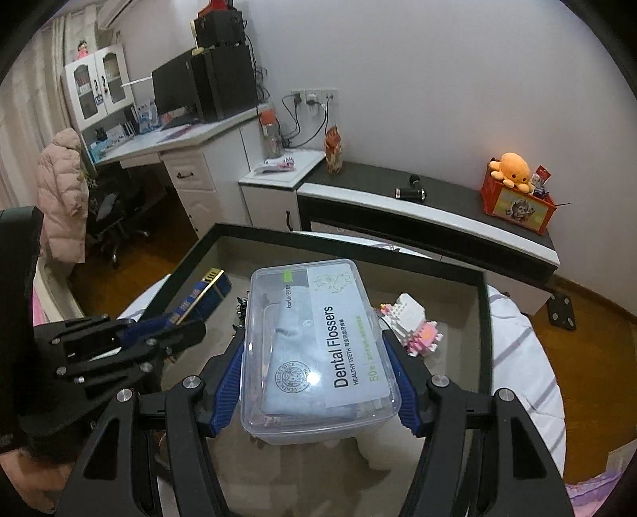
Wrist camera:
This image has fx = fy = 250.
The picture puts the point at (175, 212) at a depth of 179.2 centimeters.
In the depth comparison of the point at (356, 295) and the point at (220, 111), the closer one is the point at (356, 295).
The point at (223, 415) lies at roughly 6.6 centimeters from the camera.
